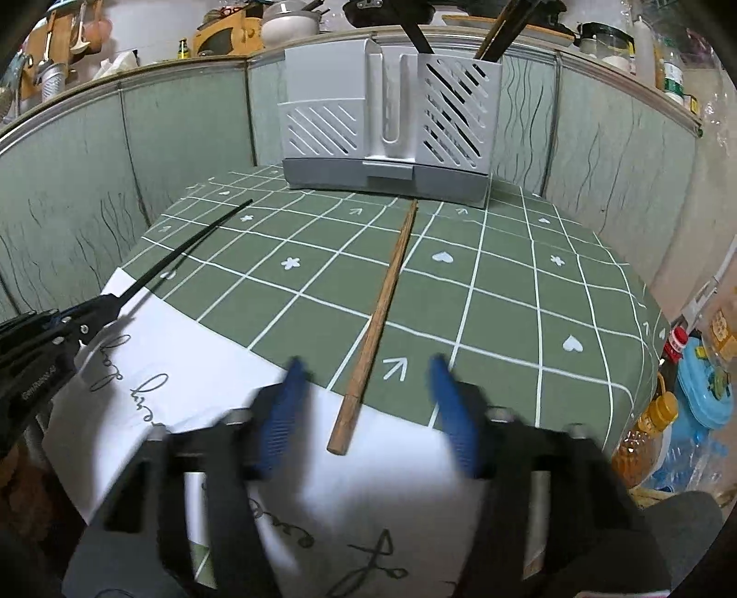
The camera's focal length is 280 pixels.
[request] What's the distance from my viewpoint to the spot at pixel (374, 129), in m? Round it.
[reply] about 0.26 meters
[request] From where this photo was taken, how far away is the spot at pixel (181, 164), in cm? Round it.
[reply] about 62 centimeters
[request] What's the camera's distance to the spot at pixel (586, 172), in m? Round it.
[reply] about 0.46 meters
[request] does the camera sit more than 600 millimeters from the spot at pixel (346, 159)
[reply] no
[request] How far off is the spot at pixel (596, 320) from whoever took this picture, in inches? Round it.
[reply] about 6 inches
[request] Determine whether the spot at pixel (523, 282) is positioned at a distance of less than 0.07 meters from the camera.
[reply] no
